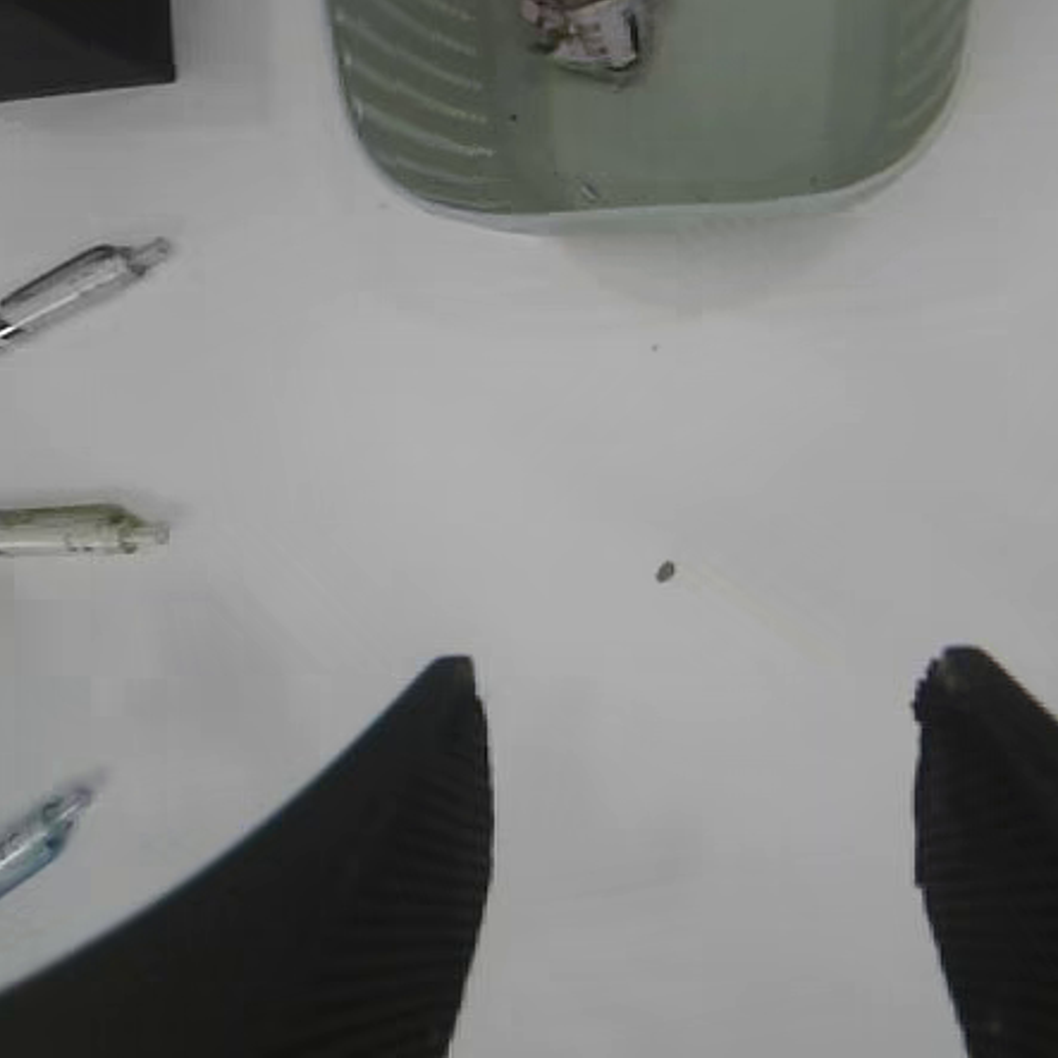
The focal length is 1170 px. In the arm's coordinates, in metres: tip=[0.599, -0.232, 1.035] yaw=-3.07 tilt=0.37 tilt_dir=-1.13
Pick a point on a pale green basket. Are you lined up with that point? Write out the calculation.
Pale green basket: pixel (657, 106)
Where the gripper would land: (791, 458)
Gap right in the picture ≈ -0.042 m
Gap up in the picture ≈ 0.109 m
Picture right, in the arm's axes = (cos(yaw), sin(yaw)) = (cos(-3.07), sin(-3.07)) = (-0.997, -0.072)
Picture up, in the arm's axes = (-sin(yaw), cos(yaw)) = (0.072, -0.997)
Move = gap right × picture right + gap up × picture up = -0.042 × (-0.997, -0.072) + 0.109 × (0.072, -0.997) = (0.050, -0.106) m
Goal = tip + move = (0.599, -0.232) + (0.050, -0.106) = (0.649, -0.338) m
Distance to move = √(0.050² + (-0.106)²) = 0.117 m
Lined up (within 0.02 m)? 0.117 ≥ 0.02, so no
